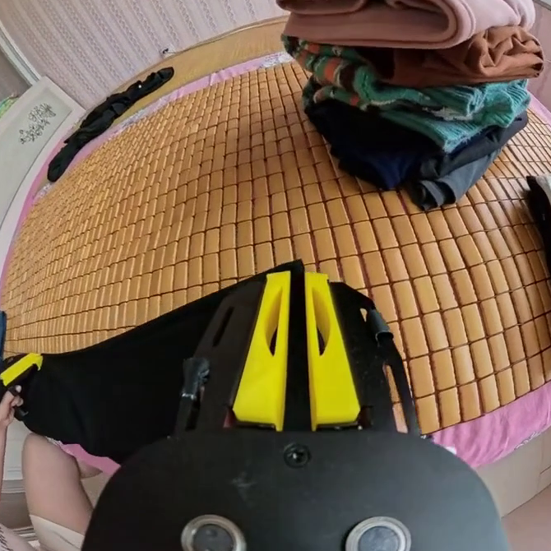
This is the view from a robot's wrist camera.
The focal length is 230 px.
From the viewpoint of this photo, the surface at column 173, row 307 is 31.2cm away.
Of the surface at column 99, row 254 and the surface at column 104, row 301, the more remote from the camera is the surface at column 99, row 254.
The surface at column 149, row 168 has a depth from the camera of 48.6cm.
In camera coordinates, the surface at column 439, row 169 has a depth of 24.1cm.
Comparing the surface at column 145, row 104 and the surface at column 177, row 176, the smaller distance from the camera belongs to the surface at column 177, row 176.
A string stretched from the surface at column 149, row 168 to the surface at column 173, row 307 would measure 38.6cm.
